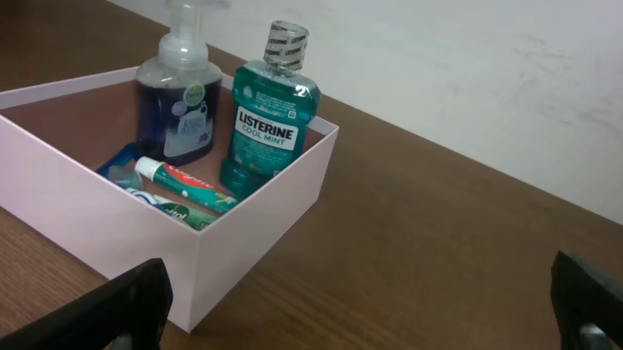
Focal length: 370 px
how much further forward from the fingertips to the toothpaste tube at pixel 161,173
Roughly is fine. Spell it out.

Twenty-three centimetres.

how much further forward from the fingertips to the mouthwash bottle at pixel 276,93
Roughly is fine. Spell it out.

Twenty-three centimetres.

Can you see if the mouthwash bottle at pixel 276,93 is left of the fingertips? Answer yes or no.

Yes.

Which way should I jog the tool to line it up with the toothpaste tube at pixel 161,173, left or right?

Left.

